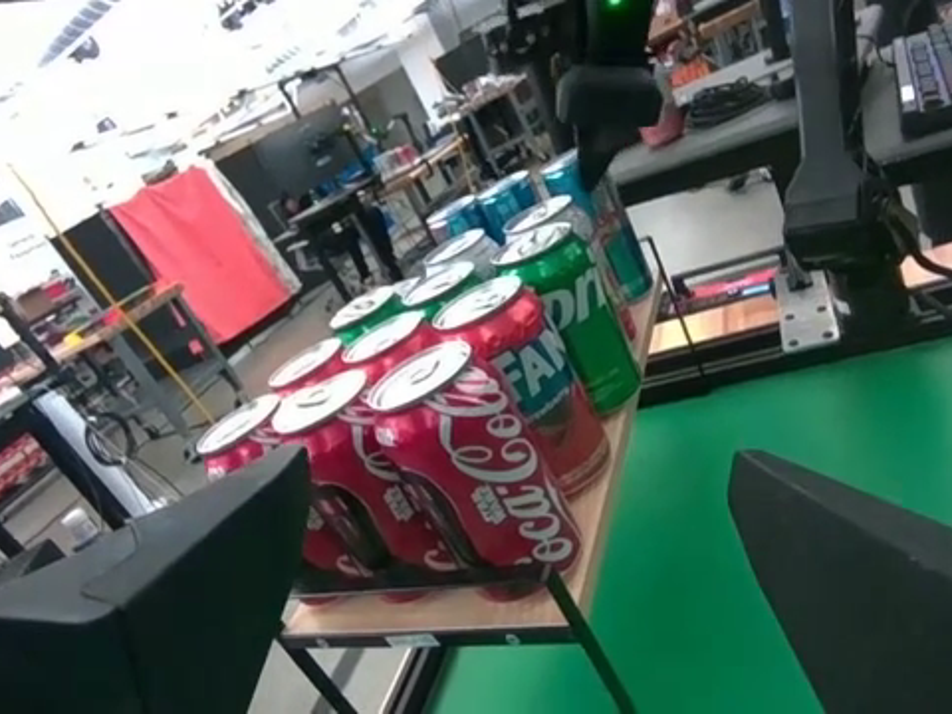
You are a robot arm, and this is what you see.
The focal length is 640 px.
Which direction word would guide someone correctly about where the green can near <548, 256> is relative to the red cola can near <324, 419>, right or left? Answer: Right.
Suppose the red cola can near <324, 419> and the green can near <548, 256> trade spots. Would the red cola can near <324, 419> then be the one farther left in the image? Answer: No.
